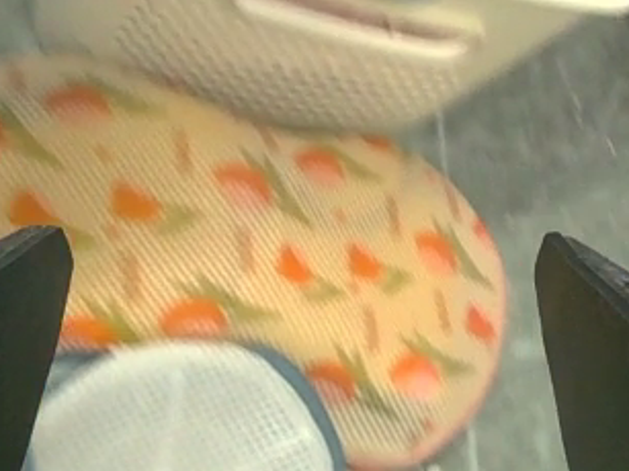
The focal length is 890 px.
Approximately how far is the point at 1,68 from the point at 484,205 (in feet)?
1.009

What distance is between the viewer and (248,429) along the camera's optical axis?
0.391 metres

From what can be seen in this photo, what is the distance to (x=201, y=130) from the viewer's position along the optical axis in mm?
420

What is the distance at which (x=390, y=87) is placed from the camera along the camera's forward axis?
0.442 m

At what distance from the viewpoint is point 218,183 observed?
0.415 metres

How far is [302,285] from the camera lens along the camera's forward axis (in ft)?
1.377

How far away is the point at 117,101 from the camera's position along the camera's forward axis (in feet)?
1.344

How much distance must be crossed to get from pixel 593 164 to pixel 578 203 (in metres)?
0.040

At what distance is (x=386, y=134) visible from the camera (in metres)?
0.511

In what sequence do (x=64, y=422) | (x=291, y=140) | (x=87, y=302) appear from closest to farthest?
(x=64, y=422)
(x=87, y=302)
(x=291, y=140)

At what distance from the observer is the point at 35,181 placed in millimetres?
384

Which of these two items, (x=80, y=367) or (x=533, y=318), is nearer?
(x=80, y=367)

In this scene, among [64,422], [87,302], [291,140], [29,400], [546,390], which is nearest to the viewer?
[29,400]

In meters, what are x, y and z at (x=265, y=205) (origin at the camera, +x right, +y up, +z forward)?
(-0.023, 0.015, 0.420)

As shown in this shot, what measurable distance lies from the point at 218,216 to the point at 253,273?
0.031m

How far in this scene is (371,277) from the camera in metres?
0.448

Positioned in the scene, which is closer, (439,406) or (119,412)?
(119,412)

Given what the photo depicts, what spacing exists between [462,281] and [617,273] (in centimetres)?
36.9

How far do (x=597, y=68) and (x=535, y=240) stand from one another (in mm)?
174

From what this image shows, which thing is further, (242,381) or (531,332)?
(531,332)

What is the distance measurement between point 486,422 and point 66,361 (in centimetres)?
25.9

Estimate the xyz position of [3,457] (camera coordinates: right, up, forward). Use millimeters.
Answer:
(-43, -30, 126)

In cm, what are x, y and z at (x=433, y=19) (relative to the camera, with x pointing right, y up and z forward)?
(5.1, 9.3, 37.3)
